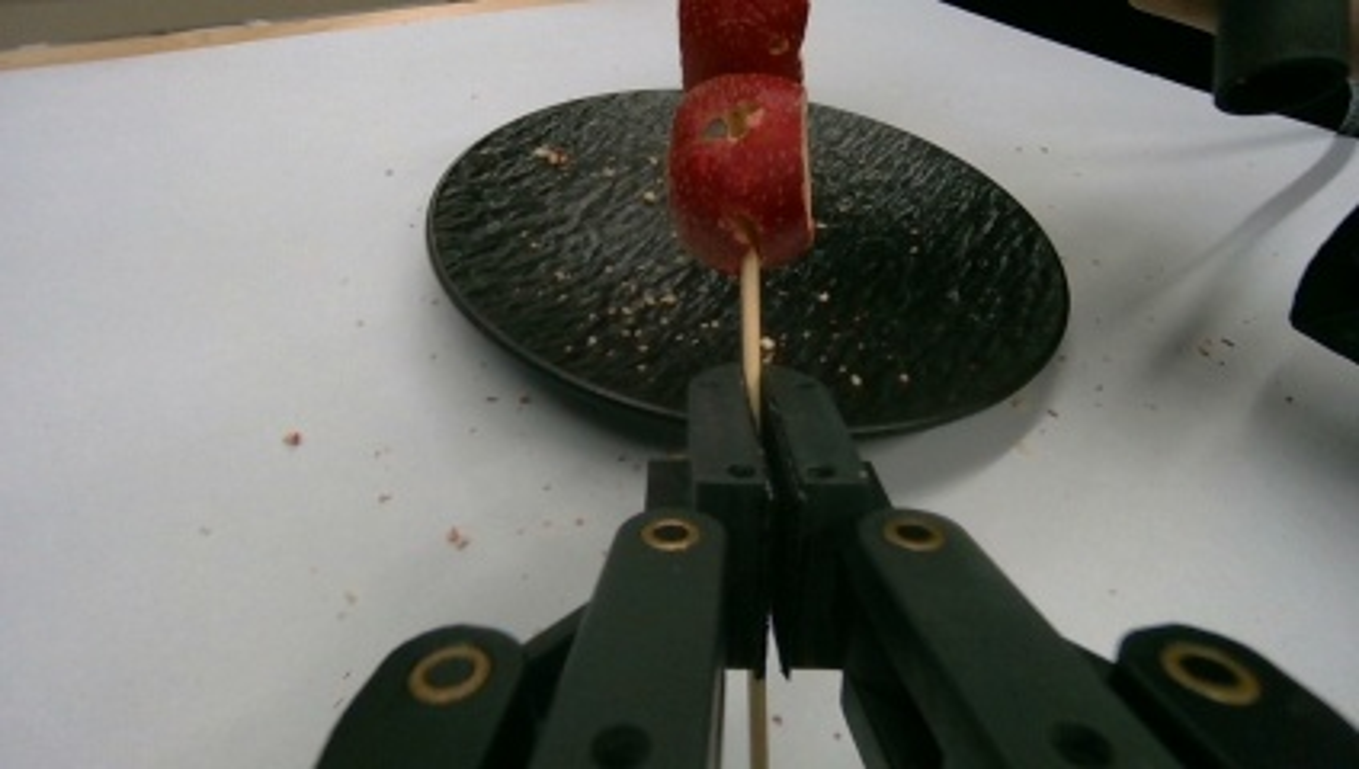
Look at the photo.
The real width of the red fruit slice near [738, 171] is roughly 21mm.
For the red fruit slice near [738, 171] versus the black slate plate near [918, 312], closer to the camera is the red fruit slice.
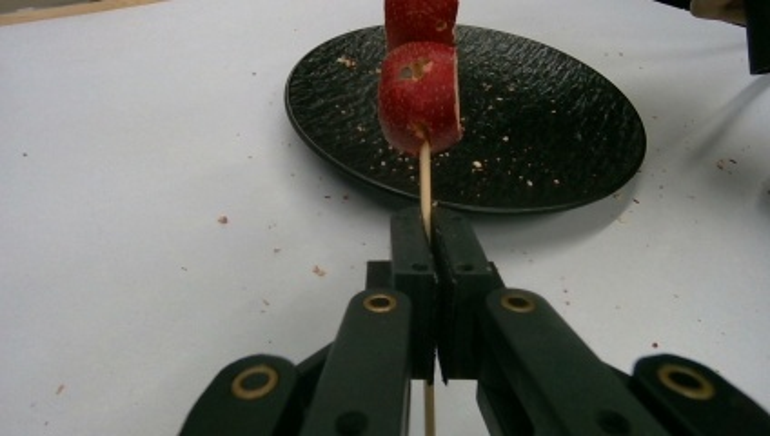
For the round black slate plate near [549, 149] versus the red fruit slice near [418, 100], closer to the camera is the red fruit slice.
